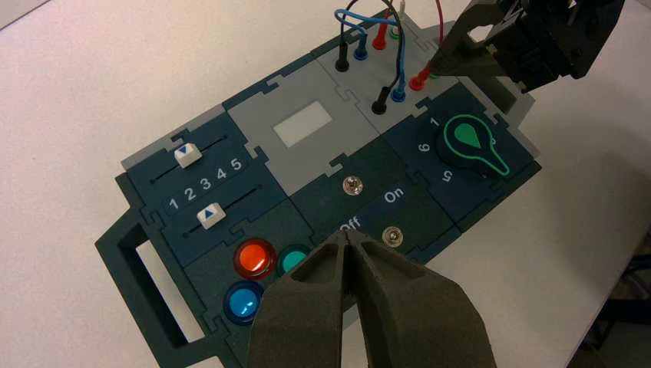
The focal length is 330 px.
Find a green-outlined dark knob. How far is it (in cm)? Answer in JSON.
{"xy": [467, 143], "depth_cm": 27.4}
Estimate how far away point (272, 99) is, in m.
0.30
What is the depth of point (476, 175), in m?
0.29
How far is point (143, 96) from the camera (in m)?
0.40
